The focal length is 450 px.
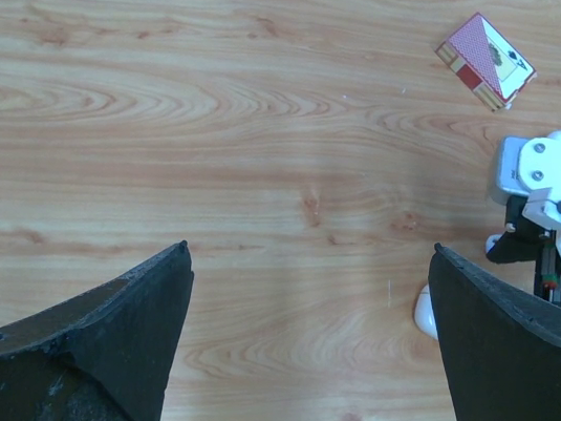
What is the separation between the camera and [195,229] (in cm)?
36.5

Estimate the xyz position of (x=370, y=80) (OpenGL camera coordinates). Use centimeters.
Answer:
(8.9, 12.8, -43.6)

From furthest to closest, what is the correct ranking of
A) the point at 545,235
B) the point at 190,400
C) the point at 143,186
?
1. the point at 143,186
2. the point at 190,400
3. the point at 545,235

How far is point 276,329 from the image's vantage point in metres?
0.356

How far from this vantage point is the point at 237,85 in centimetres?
40.6

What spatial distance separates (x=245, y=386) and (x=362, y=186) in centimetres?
19.2

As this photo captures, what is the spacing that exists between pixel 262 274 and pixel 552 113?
0.367m

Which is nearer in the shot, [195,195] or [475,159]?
[195,195]

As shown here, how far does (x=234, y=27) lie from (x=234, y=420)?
0.333m

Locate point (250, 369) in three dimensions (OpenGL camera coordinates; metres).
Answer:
(-0.022, -0.119, -0.345)

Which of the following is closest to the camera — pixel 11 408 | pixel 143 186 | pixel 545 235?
pixel 11 408

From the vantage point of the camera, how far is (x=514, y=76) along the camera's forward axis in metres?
0.449

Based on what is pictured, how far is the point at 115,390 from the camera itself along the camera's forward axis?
0.316 feet

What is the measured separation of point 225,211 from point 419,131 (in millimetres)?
204

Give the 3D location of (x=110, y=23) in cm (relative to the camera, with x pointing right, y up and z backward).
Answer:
(-14.6, 16.1, -39.7)

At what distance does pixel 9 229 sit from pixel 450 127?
15.36 inches

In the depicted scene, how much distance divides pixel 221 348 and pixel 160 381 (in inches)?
8.96

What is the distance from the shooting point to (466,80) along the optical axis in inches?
17.91

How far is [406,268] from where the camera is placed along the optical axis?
391 mm

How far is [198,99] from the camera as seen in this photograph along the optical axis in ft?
1.296

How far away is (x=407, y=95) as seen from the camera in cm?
44.0
